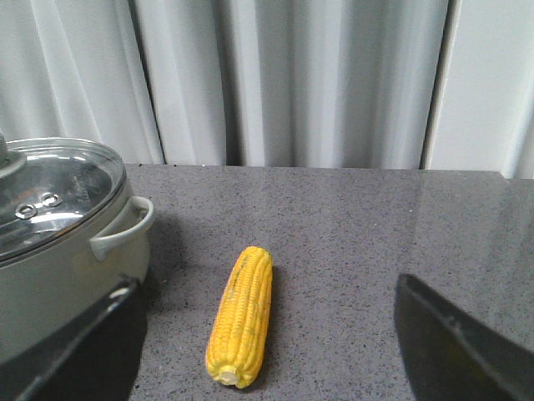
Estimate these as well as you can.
Query: Does a 2.7cm opening suffice to grasp the corn across its width?
Options: Yes | No
Result: No
Query: Checking: how far is the corn from my camera right now?
Options: 37.3cm | 57.8cm
Result: 37.3cm
